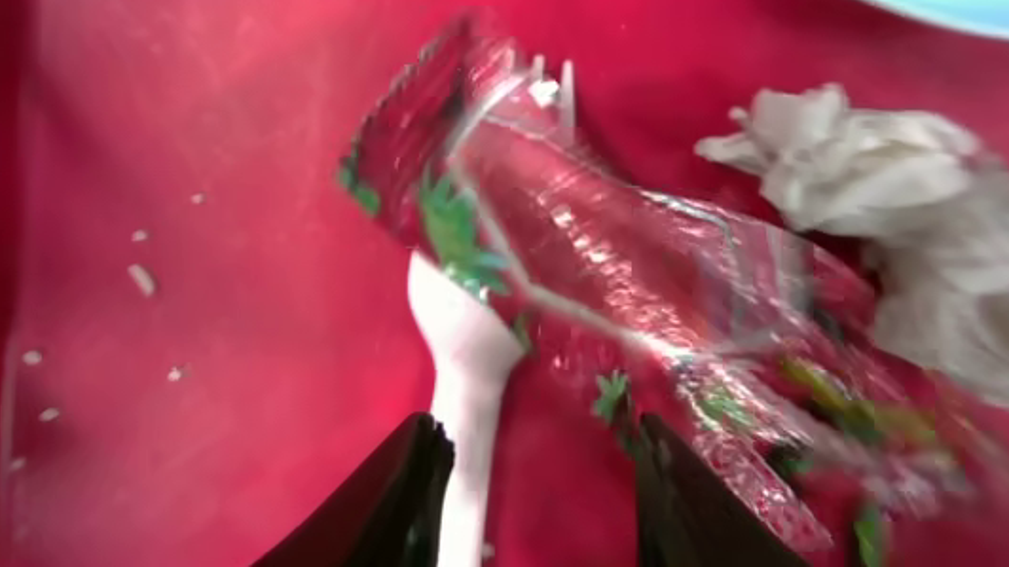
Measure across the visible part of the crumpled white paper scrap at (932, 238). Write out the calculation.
Physical size ≈ 3.6 cm
Opposite edges: (892, 353), (970, 133)
Size in the image = sqrt((970 - 892)^2 + (353 - 133)^2) = 233 px
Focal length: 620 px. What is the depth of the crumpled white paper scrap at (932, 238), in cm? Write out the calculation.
Distance = focal length * physical size / size in the image = 620 * 3.6 / 233 = 9.6 cm
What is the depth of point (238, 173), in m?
0.106
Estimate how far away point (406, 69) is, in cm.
10.4
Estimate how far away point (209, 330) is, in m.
0.110
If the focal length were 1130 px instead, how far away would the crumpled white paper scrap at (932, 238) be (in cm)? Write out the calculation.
Distance = focal length * physical size / size in the image = 1130 * 3.6 / 233 = 17.5 cm
